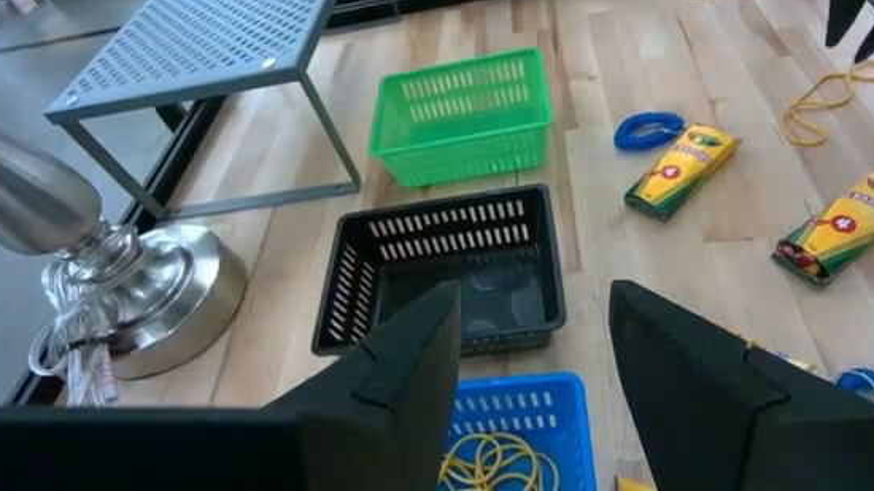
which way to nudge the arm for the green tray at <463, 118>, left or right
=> left
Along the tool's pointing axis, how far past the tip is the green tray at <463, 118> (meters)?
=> ~0.410 m
